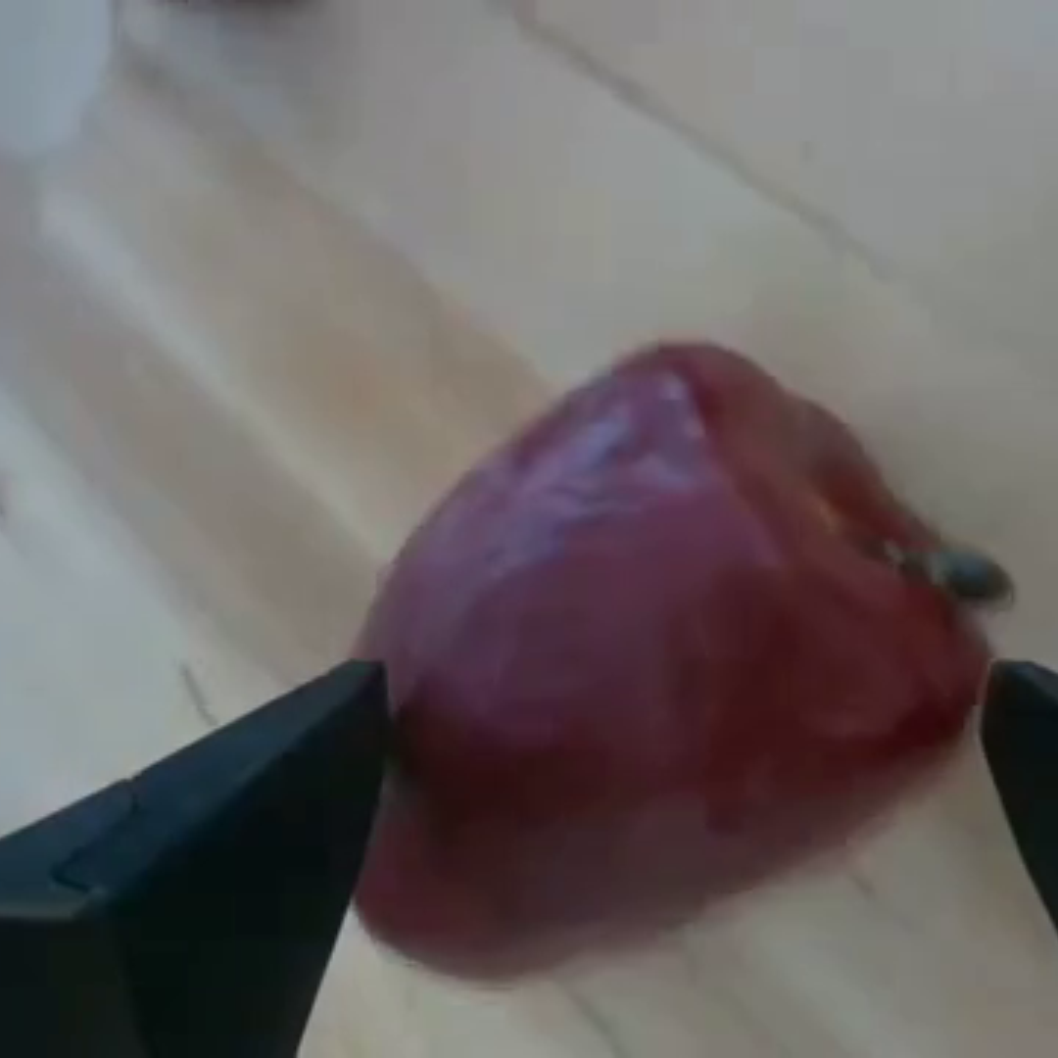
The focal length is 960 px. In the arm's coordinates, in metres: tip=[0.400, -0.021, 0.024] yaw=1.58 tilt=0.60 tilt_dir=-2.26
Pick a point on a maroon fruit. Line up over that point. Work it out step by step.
Maroon fruit: pixel (671, 648)
Where the gripper would land: (705, 704)
Gap right in the image: about 0.001 m
Gap up in the image: about 0.007 m
Image right, in the arm's axes = (cos(yaw), sin(yaw)) = (cos(1.58), sin(1.58)) = (-0.009, 1.000)
Image up, in the arm's axes = (-sin(yaw), cos(yaw)) = (-1.000, -0.009)
Move = gap right * image right + gap up * image up = 0.001 * (-0.009, 1.000) + 0.007 * (-1.000, -0.009) = (-0.007, 0.001) m
Target = tip + move = (0.400, -0.021) + (-0.007, 0.001) = (0.393, -0.020) m
Length of the move = sqrt((-0.007)^2 + 0.001^2) = 0.007 m
Lined up already (within 0.02 m)? 0.007 < 0.02, so yes
